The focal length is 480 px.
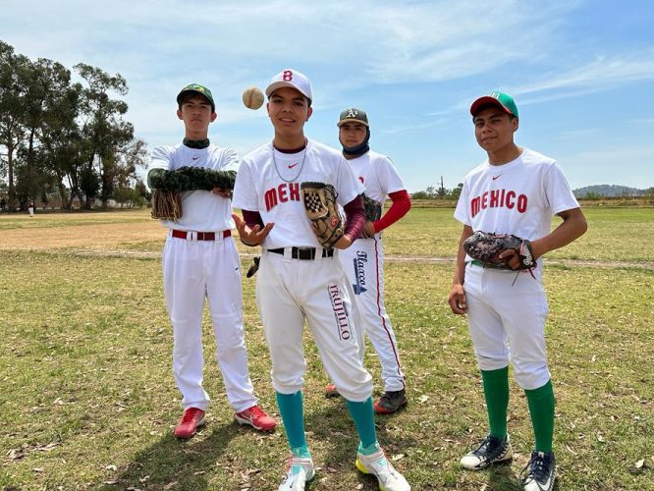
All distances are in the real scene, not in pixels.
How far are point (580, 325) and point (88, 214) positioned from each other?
191 feet

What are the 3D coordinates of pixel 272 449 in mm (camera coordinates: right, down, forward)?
(-411, 1539, 3690)

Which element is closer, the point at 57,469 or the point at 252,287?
the point at 57,469

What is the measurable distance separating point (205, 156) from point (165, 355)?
9.46 feet

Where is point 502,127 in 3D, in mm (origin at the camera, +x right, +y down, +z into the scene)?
(1100, -743, 3016)

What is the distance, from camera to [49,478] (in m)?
3.38

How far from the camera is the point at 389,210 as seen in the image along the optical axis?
446 cm

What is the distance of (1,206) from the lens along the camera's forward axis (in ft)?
189

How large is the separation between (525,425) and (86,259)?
14156 mm

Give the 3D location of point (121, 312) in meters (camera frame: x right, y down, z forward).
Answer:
(-3.41, 1.11, 8.07)

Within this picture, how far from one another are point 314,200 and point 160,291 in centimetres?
773

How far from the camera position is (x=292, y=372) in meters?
3.14

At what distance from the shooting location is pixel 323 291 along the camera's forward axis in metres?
2.97

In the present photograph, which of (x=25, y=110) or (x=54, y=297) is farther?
(x=25, y=110)

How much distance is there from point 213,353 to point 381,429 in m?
2.70

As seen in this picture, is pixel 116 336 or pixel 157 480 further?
pixel 116 336

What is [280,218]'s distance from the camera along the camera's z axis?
303 centimetres

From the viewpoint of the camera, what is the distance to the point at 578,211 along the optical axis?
2.89m

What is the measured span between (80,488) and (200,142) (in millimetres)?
2712

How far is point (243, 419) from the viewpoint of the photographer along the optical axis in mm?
4101

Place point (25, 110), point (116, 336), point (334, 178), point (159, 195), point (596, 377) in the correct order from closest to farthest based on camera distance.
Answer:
point (334, 178) < point (159, 195) < point (596, 377) < point (116, 336) < point (25, 110)

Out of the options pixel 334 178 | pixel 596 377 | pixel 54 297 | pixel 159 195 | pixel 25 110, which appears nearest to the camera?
pixel 334 178

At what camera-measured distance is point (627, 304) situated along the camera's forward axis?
7.96 m
